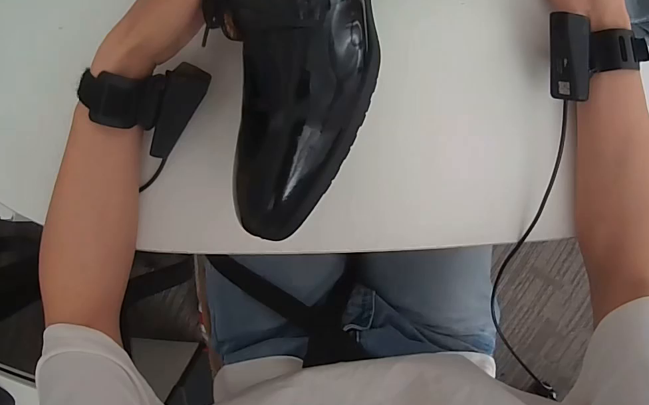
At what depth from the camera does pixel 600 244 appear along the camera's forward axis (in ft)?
0.941

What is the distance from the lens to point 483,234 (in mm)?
331

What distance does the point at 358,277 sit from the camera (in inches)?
20.01

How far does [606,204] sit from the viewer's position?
27.7cm

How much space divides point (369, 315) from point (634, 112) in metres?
0.354

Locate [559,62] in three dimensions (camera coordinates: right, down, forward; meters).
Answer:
(0.179, -0.108, 0.264)

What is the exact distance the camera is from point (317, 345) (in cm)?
41.2

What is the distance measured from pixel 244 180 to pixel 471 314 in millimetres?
360

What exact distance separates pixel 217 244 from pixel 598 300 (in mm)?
342

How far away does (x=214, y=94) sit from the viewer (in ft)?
0.999

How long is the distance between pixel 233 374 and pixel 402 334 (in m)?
0.201

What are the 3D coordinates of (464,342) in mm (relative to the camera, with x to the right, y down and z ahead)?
(170, 177, 469)

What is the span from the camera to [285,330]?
455 millimetres

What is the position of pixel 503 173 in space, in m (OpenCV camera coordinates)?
(0.151, -0.024, 0.323)

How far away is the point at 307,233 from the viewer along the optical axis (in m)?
0.334

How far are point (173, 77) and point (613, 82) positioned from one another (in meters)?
0.345

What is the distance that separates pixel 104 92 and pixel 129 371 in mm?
212

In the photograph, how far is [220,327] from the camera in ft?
1.586
